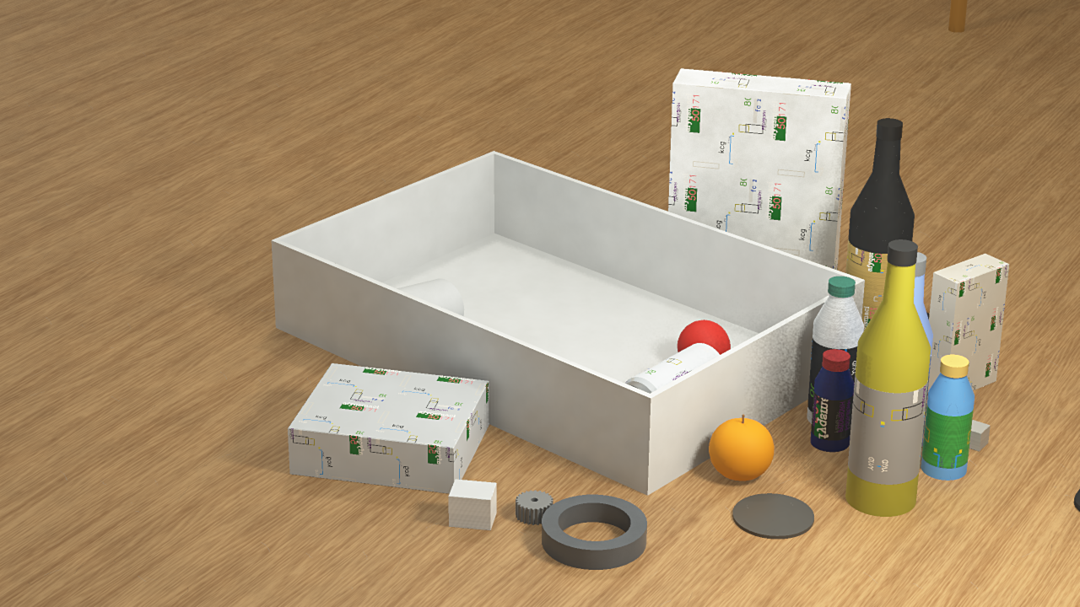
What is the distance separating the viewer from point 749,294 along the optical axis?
2.692 m

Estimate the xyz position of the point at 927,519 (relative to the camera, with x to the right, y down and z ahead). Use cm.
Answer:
(41.3, 23.1, 231.4)

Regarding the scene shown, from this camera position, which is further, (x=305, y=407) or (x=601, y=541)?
(x=305, y=407)

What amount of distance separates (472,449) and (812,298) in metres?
0.486

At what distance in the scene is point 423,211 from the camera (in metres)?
2.846

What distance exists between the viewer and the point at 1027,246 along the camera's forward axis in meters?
2.952

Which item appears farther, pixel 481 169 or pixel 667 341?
pixel 481 169

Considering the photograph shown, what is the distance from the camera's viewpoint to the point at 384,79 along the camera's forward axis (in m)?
3.525

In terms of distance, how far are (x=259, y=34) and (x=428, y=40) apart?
29.1 centimetres

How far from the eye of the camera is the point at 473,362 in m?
2.478

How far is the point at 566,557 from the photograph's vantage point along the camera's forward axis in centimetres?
222.4

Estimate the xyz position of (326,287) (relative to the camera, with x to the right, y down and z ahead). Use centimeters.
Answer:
(-25.7, -2.0, 261.6)

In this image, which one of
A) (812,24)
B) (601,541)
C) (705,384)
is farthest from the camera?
(812,24)

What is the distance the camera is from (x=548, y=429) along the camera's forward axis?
2428mm

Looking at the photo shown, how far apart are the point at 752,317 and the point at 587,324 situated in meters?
0.205

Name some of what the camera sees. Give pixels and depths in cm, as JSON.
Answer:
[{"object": "box", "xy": [969, 316], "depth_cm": 251.8}]

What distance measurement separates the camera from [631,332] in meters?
2.702

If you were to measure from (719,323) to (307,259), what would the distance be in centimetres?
52.2
